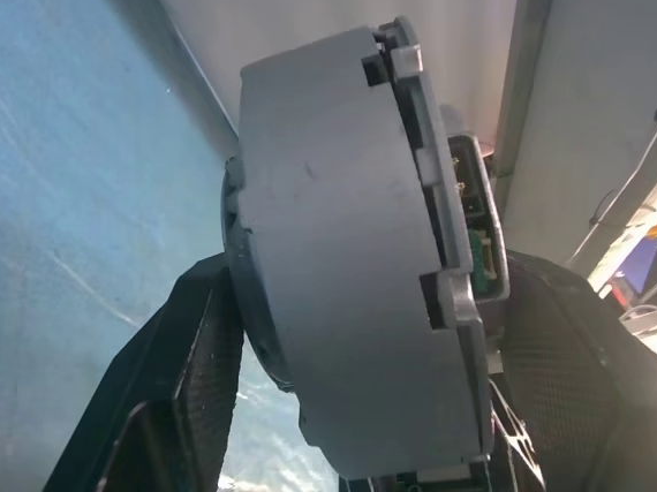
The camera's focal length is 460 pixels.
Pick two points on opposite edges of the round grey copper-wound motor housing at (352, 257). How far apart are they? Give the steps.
Real size ≈ 4.3 cm
Opposite edges: (234, 282), (467, 233)
Apparent size = √((467 - 234)² + (282 - 233)²) = 238 px
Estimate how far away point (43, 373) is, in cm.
14.8
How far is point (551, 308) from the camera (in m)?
0.07
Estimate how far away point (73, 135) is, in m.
0.22
